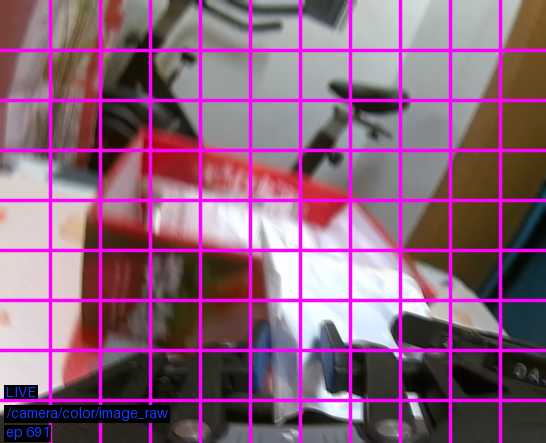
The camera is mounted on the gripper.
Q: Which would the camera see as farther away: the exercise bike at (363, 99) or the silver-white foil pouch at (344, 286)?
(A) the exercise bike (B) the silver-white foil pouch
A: A
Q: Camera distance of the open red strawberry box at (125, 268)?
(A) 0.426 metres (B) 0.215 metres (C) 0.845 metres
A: B
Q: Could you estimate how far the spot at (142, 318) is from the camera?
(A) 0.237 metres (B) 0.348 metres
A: A
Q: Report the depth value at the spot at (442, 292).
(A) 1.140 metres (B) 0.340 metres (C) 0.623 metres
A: C
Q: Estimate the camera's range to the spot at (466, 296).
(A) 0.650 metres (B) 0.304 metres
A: A
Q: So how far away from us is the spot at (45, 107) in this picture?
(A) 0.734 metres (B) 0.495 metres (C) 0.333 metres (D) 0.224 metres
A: B
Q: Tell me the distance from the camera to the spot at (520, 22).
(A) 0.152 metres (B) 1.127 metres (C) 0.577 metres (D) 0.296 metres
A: C
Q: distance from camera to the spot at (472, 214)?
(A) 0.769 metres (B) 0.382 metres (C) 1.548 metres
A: A
